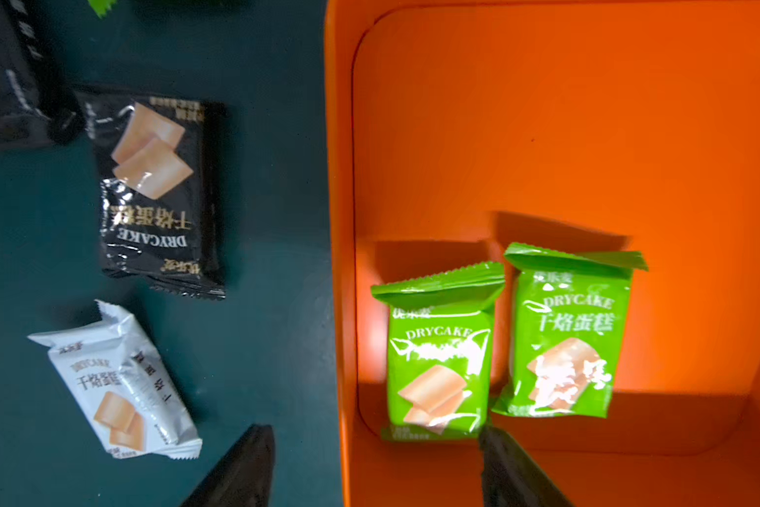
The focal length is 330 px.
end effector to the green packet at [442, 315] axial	2 in
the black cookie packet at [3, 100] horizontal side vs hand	Left
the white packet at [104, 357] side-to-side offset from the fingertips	Left 5 in
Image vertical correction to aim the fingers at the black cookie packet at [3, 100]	Up
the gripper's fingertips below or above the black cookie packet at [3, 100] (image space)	Below
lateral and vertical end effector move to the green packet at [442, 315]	Right 1 in / up 0 in
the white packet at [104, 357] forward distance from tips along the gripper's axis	2 in
